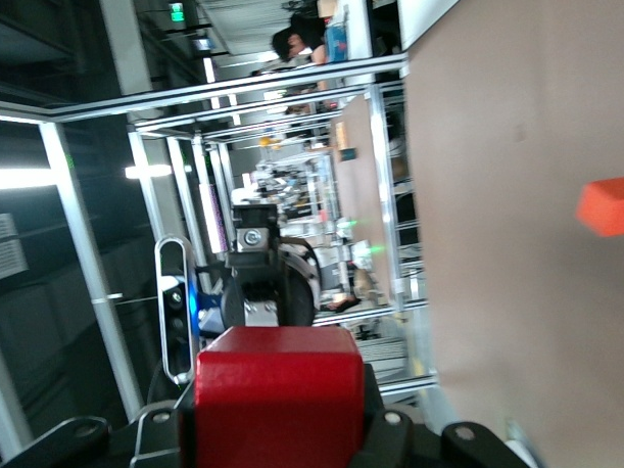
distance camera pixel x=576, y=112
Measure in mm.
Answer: Depth: 540 millimetres.
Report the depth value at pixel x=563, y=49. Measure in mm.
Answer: Approximately 546 millimetres.
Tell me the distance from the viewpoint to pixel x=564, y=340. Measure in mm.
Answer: 647 millimetres, roughly.
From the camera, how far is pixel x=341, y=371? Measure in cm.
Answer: That's 11.8 centimetres.
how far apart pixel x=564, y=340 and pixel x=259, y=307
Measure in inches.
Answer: approx 23.8 inches
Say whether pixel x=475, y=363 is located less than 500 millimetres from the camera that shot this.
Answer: no
